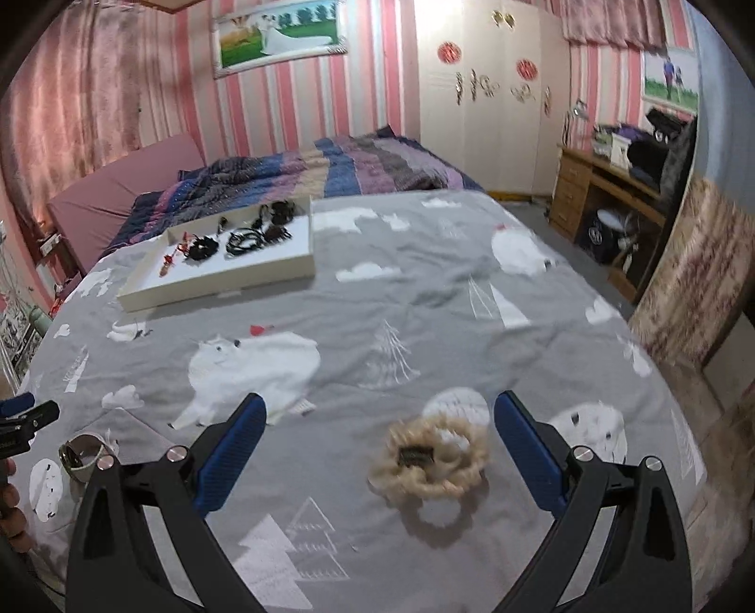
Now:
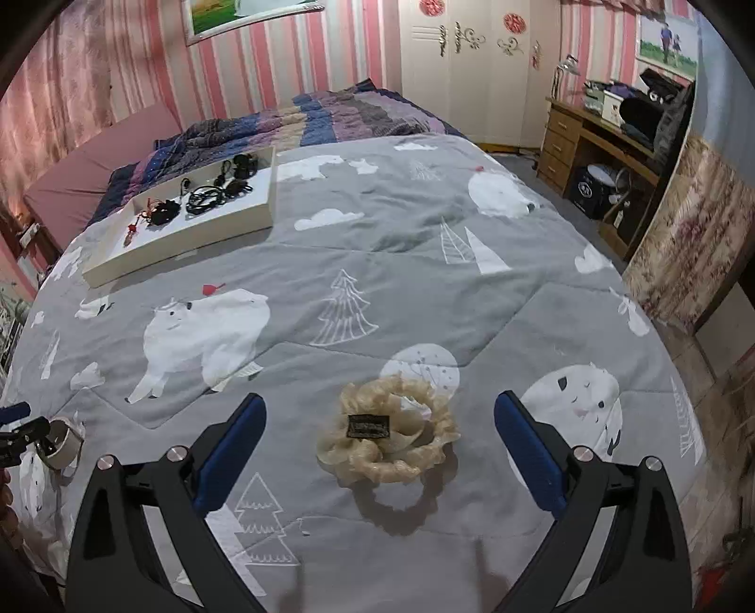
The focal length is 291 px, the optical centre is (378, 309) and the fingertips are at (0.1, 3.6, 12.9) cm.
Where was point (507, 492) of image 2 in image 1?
[531, 510]
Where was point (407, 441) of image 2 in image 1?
[448, 467]
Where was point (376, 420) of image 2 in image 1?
[423, 450]
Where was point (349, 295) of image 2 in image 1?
[392, 345]
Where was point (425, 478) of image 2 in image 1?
[462, 499]
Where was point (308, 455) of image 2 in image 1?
[359, 481]
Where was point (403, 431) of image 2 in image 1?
[444, 459]
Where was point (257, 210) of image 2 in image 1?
[302, 260]
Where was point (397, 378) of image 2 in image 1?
[440, 415]
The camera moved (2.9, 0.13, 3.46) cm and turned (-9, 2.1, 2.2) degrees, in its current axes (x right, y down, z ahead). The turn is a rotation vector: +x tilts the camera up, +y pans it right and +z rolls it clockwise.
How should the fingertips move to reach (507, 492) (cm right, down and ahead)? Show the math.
In image 1: (531, 510)
Lens distortion: too large to triangulate
Depth ~ 14.2 cm
Right of the camera ~ 8.1 cm
Down from the camera ~ 11.5 cm
From the fingertips = (right, down, depth) - fingertips = (8.1, 11.5, 14.2) - (0.1, 3.6, 12.9) = (8.0, 7.9, 1.3) cm
Between the fingers? no
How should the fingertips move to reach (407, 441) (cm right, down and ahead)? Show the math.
In image 1: (448, 467)
Lens distortion: too large to triangulate
Depth ~ 16.1 cm
Right of the camera ~ 1.8 cm
Down from the camera ~ 7.9 cm
From the fingertips = (right, down, depth) - fingertips = (1.8, 7.9, 16.1) - (0.1, 3.6, 12.9) = (1.7, 4.3, 3.2) cm
Between the fingers? no
